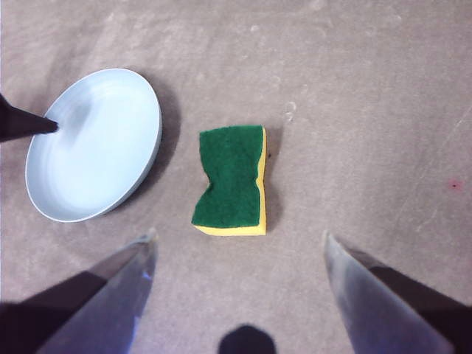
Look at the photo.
Q: Fingertips to the plate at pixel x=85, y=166, what's the distance in inches?
A: 13
Q: How far in front of the end effector tip, along its axis, is the sponge in inches?
A: 6
